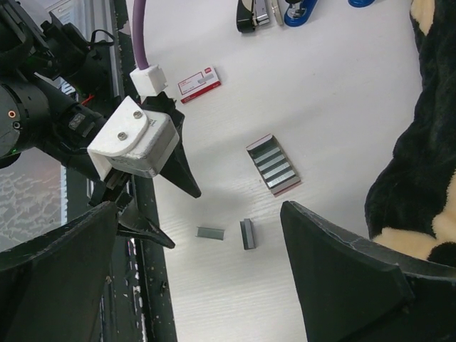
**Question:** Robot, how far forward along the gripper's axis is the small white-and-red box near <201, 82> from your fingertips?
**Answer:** 33.1 cm

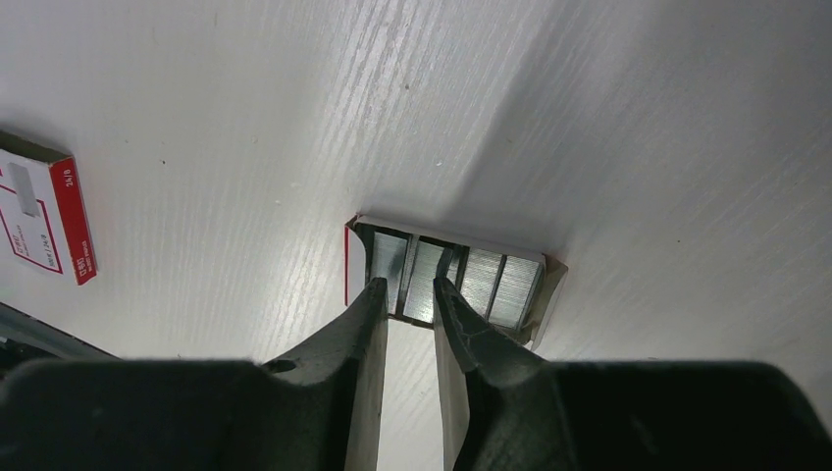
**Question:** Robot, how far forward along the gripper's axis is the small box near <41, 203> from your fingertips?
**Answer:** 4.2 cm

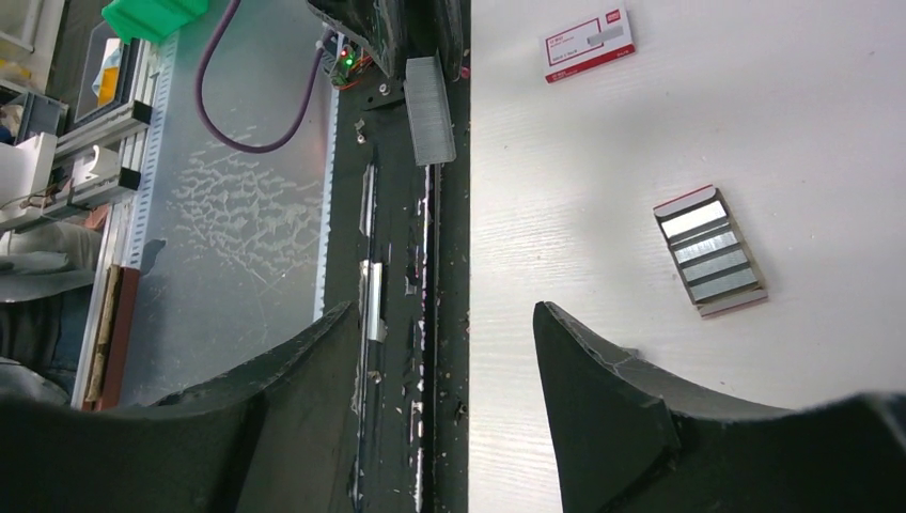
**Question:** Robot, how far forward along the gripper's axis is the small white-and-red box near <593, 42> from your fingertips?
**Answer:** 26.8 cm

